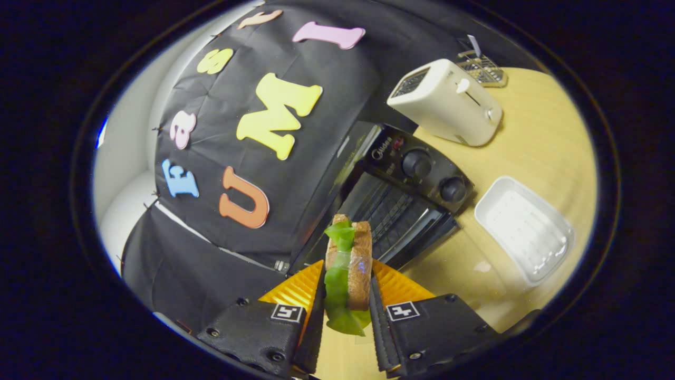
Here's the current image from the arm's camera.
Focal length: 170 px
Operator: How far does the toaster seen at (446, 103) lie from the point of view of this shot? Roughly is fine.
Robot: 18 centimeters
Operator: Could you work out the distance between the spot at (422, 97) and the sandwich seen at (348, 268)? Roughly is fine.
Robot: 28 centimeters
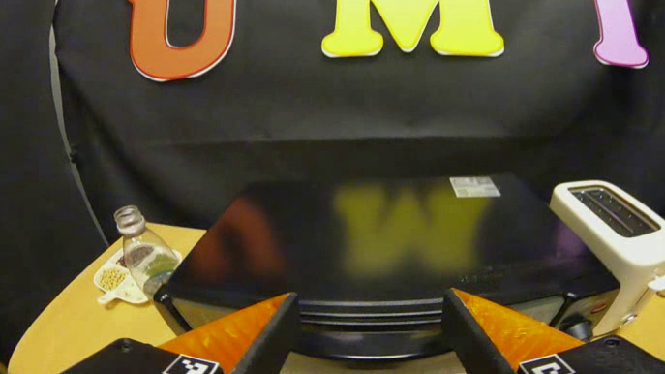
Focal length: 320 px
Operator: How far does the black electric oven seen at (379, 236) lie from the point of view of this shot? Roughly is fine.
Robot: 23 centimeters
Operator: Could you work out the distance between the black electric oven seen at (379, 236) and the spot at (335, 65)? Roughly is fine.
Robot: 41 centimeters
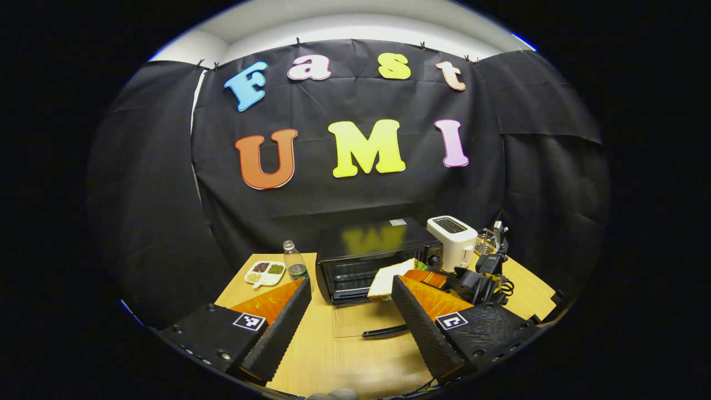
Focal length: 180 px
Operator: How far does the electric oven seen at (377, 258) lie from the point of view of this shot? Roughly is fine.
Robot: 39 centimeters
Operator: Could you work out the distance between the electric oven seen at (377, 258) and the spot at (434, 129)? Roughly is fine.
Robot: 77 centimeters
